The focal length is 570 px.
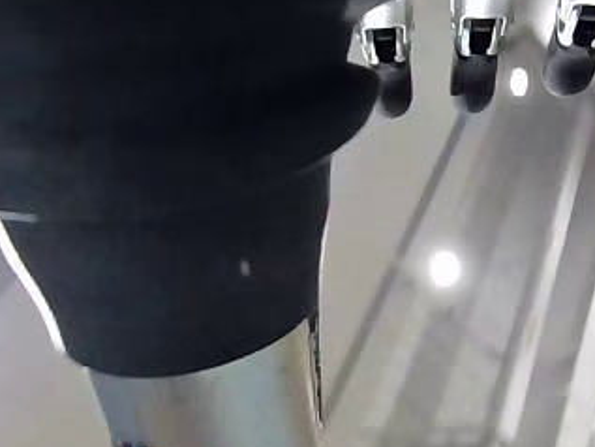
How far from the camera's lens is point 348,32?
0.054m

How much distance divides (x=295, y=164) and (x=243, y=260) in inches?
0.48

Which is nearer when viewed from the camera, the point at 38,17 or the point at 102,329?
the point at 38,17

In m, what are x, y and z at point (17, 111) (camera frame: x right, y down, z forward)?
(-0.021, -0.008, 0.047)

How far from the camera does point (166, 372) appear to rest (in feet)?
0.211

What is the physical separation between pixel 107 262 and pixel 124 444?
28 millimetres

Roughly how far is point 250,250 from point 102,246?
0.013m

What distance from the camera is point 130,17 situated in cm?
4.3

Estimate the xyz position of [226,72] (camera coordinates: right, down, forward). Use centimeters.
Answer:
(-0.6, -1.2, 4.8)

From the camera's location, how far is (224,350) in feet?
0.209

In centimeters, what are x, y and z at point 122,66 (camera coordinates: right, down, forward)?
(-1.3, -1.2, 4.6)

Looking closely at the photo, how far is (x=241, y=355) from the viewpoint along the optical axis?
0.213 feet

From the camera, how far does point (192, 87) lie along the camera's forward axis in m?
0.049

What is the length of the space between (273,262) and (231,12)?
26 mm

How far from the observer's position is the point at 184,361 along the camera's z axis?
0.064m

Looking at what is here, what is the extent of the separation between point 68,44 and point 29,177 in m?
0.012

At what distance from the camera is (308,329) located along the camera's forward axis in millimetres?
70

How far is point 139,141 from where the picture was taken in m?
0.051
